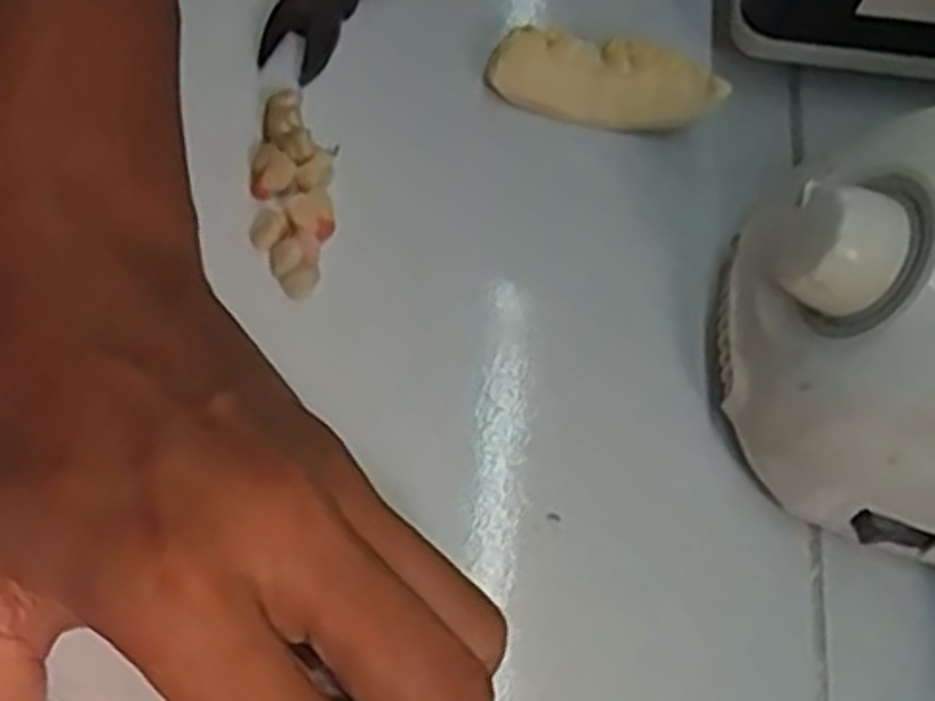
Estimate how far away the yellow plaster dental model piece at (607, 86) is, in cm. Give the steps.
Edges: (487, 66), (728, 97)
Real size: about 7.0 cm
Apparent size = sqrt((728 - 487)^2 + (97 - 66)^2) = 243 px
Focal length: about 1070 px
Depth = focal length * real size / apparent size = 1070 * 7.0 / 243 = 30.8 cm
